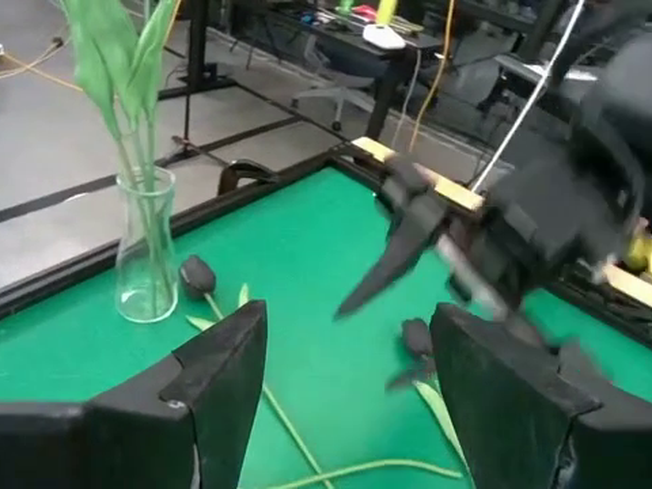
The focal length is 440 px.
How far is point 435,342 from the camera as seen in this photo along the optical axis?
10.3cm

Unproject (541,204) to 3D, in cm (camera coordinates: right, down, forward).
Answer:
(11.6, -2.2, 24.4)

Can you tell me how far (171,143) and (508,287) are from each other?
247.3cm

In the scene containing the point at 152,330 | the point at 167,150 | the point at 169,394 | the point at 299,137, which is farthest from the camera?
the point at 299,137

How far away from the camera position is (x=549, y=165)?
0.258 metres

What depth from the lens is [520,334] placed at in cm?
25.3

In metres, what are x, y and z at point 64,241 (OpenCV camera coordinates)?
(-1.041, -0.014, 1.689)

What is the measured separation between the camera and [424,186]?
0.278 meters

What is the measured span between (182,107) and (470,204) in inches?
100.24

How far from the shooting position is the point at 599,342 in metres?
0.572

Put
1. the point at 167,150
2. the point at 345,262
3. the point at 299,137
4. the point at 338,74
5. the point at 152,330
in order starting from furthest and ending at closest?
the point at 338,74, the point at 299,137, the point at 167,150, the point at 345,262, the point at 152,330

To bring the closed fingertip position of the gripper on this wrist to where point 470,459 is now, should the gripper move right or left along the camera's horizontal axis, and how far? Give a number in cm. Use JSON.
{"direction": "right", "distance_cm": 2.4}

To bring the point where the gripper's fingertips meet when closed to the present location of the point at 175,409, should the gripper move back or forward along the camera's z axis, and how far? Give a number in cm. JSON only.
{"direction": "back", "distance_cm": 5.3}

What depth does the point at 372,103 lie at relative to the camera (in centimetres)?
333.2

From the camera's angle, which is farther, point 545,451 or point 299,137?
point 299,137

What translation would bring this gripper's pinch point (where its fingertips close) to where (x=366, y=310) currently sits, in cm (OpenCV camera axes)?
(4.1, 5.6, 40.1)

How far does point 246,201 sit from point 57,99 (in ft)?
8.536

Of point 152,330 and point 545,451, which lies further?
point 152,330

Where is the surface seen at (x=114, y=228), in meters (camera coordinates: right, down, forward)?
(-0.895, -0.066, 1.813)

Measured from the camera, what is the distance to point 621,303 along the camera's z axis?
2.055 ft

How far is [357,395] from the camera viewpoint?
16.46 inches

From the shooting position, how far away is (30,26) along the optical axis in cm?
337.9

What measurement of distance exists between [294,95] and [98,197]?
1.890 metres

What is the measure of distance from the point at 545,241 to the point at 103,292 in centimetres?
39.9

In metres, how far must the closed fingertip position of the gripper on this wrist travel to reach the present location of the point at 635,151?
0.198

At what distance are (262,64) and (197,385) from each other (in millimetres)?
4085

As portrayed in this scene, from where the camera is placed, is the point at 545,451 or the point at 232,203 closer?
the point at 545,451
